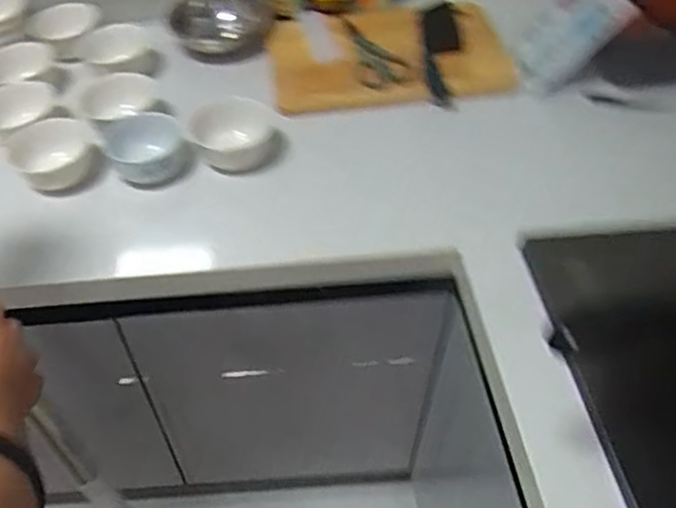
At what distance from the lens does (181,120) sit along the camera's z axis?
2.822 ft

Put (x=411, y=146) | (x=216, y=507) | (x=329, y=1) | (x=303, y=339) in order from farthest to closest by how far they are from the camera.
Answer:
(x=216, y=507) → (x=303, y=339) → (x=329, y=1) → (x=411, y=146)

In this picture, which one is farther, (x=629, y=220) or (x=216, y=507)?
(x=216, y=507)

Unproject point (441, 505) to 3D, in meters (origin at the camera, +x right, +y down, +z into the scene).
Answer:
(0.196, 0.491, 1.274)

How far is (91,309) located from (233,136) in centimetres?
30.3

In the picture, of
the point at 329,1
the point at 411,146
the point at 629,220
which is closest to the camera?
the point at 629,220

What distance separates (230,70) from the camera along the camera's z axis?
101.4cm

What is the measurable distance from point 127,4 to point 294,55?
31.3 centimetres

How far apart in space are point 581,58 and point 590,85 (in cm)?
3.8

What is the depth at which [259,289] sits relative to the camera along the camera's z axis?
2.551 ft

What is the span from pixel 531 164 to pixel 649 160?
0.131 metres

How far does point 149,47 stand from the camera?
3.317 ft

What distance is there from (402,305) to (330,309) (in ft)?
0.407

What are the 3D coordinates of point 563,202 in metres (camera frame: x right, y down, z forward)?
(0.281, -0.065, 0.861)

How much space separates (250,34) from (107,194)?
371mm

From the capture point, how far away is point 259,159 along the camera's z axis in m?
0.843

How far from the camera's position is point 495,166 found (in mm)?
902

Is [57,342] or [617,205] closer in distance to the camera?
[617,205]

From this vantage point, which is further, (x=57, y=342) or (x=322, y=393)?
(x=322, y=393)

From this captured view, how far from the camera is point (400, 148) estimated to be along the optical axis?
0.929 meters

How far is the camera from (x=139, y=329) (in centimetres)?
111.6

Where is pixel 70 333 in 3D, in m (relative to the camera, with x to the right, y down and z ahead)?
(-0.462, 0.138, 1.046)

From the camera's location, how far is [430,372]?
3.731 feet
